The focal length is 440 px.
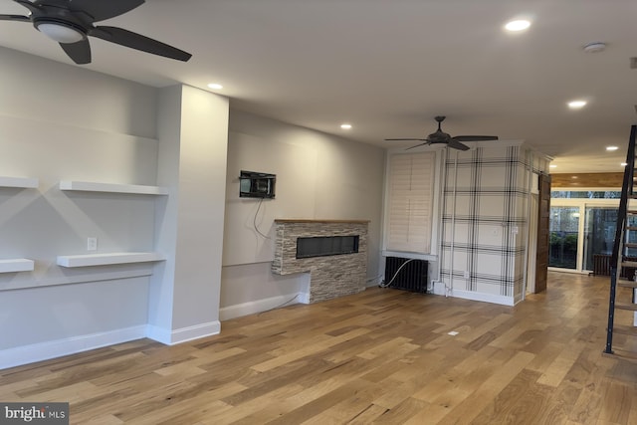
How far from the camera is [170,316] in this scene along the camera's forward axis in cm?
418

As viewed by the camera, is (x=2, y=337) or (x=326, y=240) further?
(x=326, y=240)

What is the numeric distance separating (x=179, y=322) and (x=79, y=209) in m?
1.39

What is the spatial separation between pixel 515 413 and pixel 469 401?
12.0 inches

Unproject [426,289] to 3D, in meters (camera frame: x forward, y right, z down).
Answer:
(7.30, 1.81, 1.28)

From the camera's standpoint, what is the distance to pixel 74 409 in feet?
9.15

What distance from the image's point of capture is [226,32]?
2.92m

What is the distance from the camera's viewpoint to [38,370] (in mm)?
3396

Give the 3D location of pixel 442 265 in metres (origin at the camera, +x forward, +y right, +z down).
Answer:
(7.27, 2.07, 0.88)

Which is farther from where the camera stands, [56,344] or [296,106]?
[296,106]

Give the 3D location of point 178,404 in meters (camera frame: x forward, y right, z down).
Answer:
(2.92, -0.94, 1.29)

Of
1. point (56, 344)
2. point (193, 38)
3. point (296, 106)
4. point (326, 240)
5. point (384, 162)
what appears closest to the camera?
point (193, 38)

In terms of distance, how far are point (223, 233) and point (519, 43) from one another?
132 inches

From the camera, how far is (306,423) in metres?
2.74

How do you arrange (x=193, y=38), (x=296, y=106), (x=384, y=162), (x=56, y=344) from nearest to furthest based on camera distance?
(x=193, y=38)
(x=56, y=344)
(x=296, y=106)
(x=384, y=162)

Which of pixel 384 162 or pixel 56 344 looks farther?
pixel 384 162

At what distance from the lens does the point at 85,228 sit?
3.87m

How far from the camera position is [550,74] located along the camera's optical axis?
346 cm

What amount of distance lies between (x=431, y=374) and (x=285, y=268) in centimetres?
252

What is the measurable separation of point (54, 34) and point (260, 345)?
3.07 meters

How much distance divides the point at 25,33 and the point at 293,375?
10.5ft

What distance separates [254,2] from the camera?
248cm

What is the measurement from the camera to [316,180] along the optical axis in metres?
6.38
